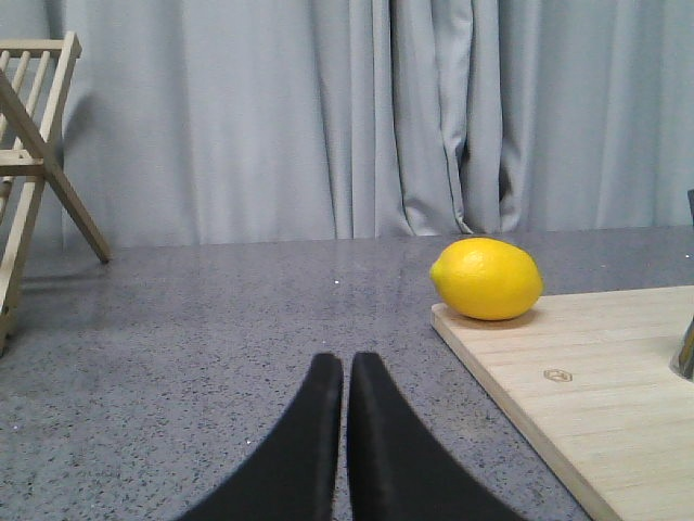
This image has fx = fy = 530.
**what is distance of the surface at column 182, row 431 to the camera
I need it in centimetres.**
The surface at column 182, row 431 sits about 32.1 centimetres away.

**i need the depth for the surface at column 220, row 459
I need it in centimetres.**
Roughly 29.5 centimetres.

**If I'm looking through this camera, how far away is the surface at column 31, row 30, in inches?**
That's 26.6 inches.

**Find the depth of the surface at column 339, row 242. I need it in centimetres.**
That's 76.6 centimetres.

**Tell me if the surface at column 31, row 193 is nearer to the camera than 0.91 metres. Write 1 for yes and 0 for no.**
1

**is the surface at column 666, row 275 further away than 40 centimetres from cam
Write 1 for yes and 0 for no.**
1

